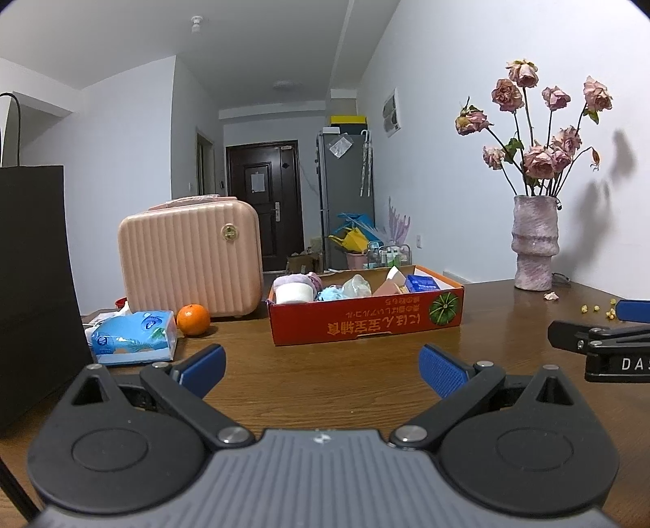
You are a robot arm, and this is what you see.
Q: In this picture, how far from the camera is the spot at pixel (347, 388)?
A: The camera is 343 millimetres from the spot at pixel (347, 388).
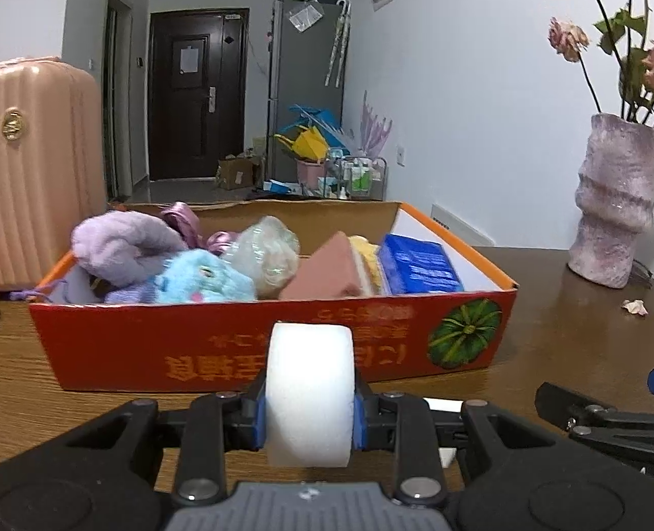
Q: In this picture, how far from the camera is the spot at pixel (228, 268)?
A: The camera is 277 millimetres from the spot at pixel (228, 268).
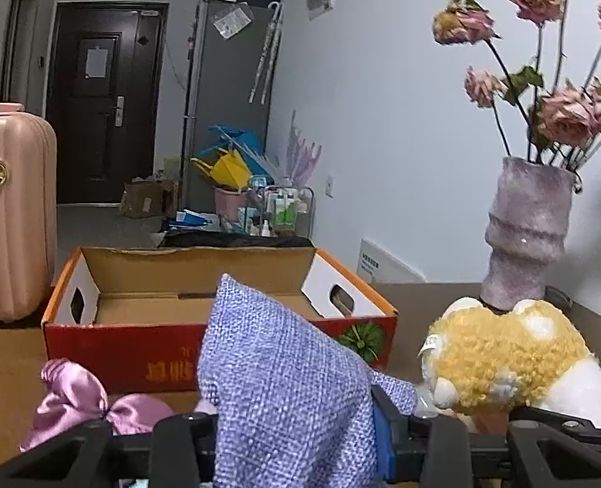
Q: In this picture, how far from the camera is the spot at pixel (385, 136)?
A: The camera is 1570 millimetres from the spot at pixel (385, 136).
